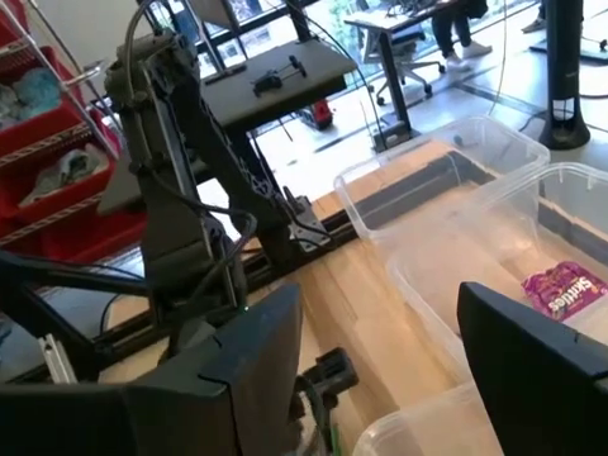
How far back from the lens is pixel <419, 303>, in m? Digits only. 0.387
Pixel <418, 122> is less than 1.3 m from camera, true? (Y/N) N
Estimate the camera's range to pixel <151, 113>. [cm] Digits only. 40.4
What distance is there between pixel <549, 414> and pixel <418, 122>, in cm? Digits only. 298.8
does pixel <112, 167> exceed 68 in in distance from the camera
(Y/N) Y
